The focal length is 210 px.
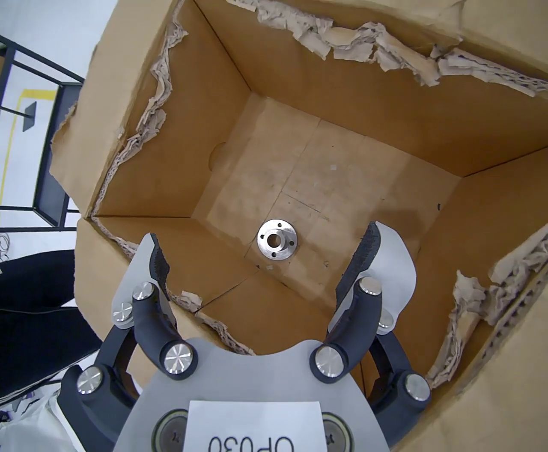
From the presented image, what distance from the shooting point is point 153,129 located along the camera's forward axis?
0.671 ft

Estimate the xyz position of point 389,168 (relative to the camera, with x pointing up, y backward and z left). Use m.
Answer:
(0.058, -0.242, -0.155)

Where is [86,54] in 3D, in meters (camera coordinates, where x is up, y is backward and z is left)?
(1.322, -1.552, 1.418)

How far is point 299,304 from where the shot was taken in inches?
10.21

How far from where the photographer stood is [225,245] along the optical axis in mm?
315

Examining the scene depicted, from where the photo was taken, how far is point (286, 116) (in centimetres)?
28.9

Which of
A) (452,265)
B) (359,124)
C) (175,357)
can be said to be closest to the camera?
(175,357)

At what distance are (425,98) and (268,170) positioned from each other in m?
0.196

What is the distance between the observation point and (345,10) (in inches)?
4.53

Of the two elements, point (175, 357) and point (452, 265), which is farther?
point (452, 265)

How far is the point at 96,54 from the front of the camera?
208 mm

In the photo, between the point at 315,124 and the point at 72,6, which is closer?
the point at 315,124

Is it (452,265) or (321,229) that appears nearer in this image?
(452,265)

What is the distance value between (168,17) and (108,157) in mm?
132

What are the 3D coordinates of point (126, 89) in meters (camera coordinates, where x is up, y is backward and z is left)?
(0.114, -0.179, 0.121)

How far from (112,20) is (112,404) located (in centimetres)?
32.3

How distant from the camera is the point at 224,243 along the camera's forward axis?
1.040 feet

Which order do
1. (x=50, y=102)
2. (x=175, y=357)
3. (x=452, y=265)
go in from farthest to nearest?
(x=50, y=102), (x=452, y=265), (x=175, y=357)

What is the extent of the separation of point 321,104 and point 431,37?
0.137 meters

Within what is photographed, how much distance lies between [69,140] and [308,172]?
0.281m

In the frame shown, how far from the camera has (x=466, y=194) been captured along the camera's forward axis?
19.2 centimetres

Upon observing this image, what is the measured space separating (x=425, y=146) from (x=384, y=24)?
140 millimetres

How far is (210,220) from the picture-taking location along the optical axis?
0.333 meters
